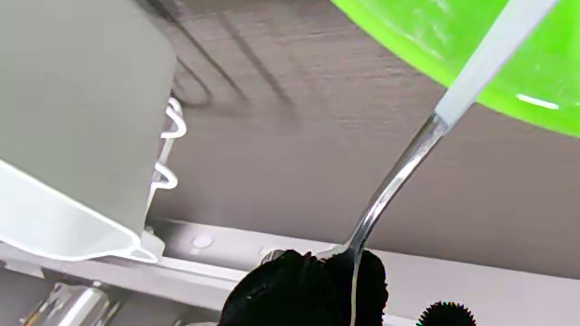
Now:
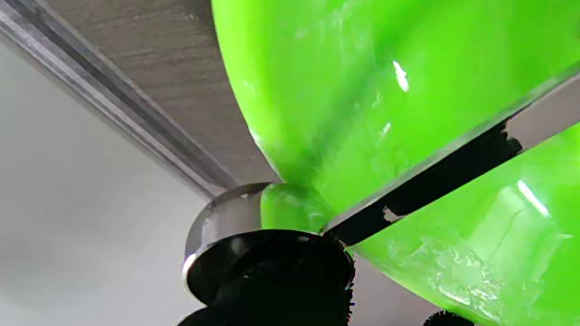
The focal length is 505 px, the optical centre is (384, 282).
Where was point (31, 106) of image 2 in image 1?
out of view
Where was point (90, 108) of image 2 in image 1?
out of view
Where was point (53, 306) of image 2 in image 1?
out of view
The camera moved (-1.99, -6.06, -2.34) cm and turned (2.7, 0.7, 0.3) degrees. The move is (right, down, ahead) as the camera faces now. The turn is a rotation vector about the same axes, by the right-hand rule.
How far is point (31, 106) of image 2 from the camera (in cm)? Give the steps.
In image 1: out of view, so can't triangulate
Depth ≈ 15.3 cm
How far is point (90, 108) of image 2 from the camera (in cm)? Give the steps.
In image 1: out of view, so can't triangulate
Depth ≈ 17.2 cm
